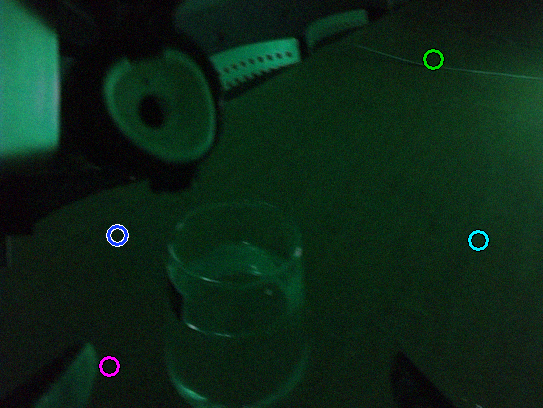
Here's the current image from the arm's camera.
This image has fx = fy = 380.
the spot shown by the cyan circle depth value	52.2 cm
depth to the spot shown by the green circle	122.0 cm
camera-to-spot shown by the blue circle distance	51.3 cm
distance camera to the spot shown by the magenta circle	36.2 cm
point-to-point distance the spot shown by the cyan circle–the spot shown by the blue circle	48.2 cm
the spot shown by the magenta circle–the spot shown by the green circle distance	123.5 cm
